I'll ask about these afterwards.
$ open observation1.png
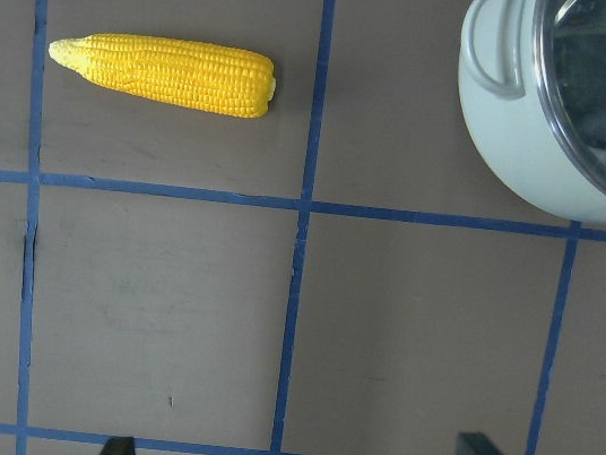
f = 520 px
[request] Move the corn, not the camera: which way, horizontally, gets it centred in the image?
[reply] Right
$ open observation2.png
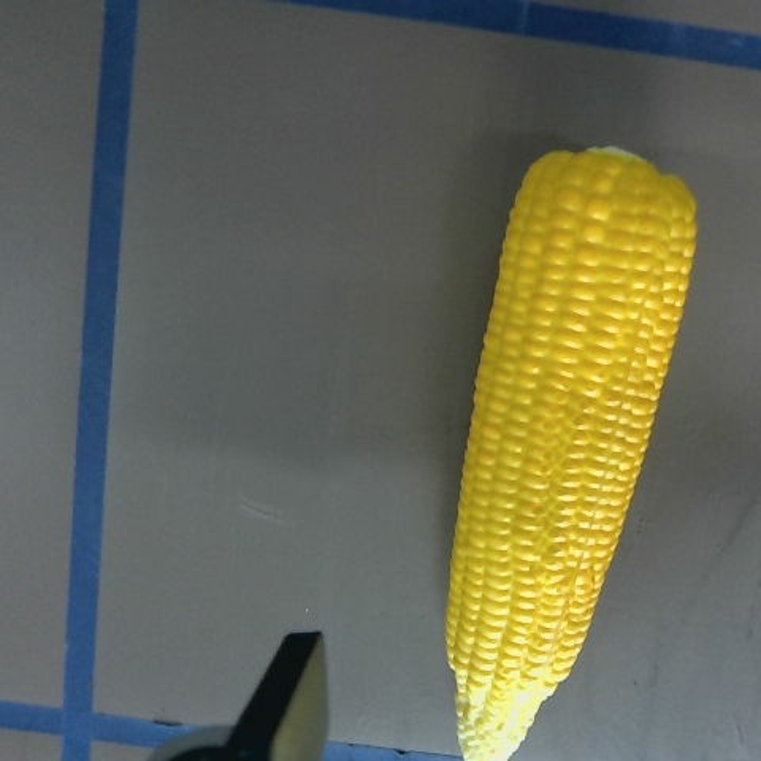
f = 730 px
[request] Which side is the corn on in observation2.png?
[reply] Right
